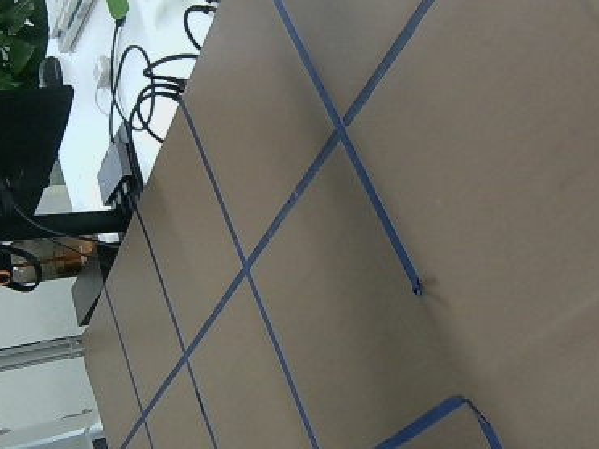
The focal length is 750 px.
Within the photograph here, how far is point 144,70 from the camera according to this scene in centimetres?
111.8

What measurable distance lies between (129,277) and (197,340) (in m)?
0.249

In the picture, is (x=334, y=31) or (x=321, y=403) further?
(x=321, y=403)

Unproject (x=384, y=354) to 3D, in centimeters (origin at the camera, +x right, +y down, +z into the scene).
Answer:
(7.0, 10.8, 62.0)

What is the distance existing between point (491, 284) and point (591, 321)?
3.12 inches

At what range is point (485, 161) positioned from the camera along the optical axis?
0.499 metres

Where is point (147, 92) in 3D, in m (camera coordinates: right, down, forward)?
(-0.221, -0.192, 1.089)

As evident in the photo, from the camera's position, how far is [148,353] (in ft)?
3.649

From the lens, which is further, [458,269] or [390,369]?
[390,369]

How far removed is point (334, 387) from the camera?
691mm

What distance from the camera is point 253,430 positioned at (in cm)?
84.3

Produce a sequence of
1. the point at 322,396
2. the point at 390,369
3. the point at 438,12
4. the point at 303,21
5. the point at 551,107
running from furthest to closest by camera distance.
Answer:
the point at 322,396, the point at 303,21, the point at 390,369, the point at 438,12, the point at 551,107

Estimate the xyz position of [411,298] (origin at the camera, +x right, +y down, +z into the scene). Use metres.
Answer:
(0.087, 0.057, 0.581)

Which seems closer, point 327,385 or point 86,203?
point 327,385

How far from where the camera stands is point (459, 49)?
0.507 m

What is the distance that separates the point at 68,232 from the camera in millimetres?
1254

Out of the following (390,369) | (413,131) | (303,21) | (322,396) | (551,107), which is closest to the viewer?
(551,107)

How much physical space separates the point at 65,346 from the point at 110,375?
17.7 centimetres

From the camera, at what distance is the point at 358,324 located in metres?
0.646

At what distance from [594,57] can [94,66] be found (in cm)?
115.1

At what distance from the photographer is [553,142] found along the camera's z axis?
451 millimetres

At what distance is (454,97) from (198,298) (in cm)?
51.2

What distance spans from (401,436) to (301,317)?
0.161m
